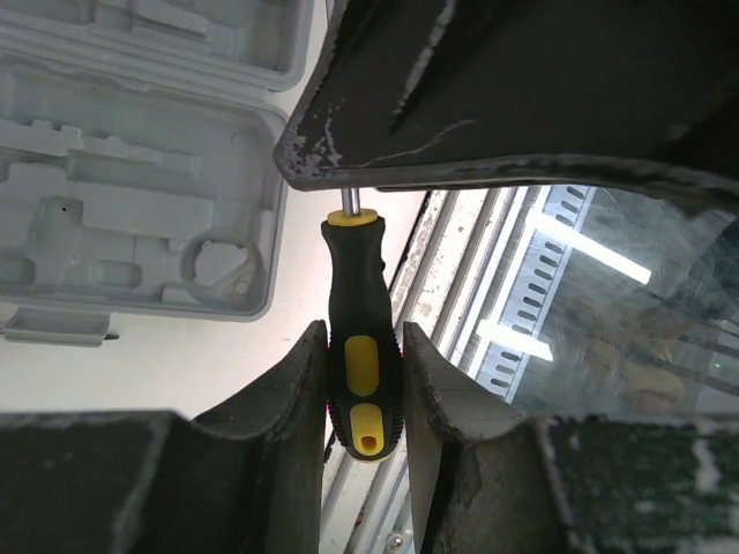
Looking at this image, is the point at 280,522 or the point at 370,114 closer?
the point at 280,522

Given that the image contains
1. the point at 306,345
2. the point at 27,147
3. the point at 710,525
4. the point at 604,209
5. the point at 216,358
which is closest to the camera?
the point at 710,525

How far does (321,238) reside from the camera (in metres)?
0.284

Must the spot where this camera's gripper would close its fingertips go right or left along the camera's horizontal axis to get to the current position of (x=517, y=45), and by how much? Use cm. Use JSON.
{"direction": "right", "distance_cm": 2.6}

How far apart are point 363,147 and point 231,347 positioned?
0.211 metres

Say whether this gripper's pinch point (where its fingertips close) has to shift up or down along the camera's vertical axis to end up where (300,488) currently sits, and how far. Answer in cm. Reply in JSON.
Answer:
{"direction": "down", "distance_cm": 1.9}

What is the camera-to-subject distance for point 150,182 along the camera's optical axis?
23.8 cm

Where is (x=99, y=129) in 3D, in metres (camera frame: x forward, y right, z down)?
(0.228, -0.140, -0.076)

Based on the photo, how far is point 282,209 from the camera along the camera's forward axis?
0.256 metres

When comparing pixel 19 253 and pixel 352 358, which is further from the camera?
pixel 19 253

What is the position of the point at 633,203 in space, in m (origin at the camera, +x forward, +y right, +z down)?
(0.362, 0.212, -0.060)

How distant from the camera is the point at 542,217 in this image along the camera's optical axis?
33.5 centimetres

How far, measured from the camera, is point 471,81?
8.0cm

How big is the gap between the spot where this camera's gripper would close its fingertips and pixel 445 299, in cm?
17.9

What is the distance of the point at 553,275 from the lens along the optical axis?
0.346 metres

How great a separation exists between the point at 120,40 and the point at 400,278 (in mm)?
204

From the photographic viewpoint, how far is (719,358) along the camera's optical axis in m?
0.430

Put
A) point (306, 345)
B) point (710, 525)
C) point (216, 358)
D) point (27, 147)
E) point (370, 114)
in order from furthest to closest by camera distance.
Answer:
point (216, 358) > point (27, 147) > point (306, 345) > point (370, 114) > point (710, 525)

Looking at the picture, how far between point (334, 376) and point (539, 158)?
0.088m

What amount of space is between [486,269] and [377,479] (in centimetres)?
17.2

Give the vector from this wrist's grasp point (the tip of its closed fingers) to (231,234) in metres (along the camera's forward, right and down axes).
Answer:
(0.108, -0.079, -0.043)

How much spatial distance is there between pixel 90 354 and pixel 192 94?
0.154 meters

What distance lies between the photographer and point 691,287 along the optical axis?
0.399 metres

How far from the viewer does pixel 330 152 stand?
10.2 centimetres

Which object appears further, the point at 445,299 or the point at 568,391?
the point at 568,391

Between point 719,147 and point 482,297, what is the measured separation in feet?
0.915

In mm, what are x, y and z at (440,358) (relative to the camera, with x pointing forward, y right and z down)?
(110, 16, 20)
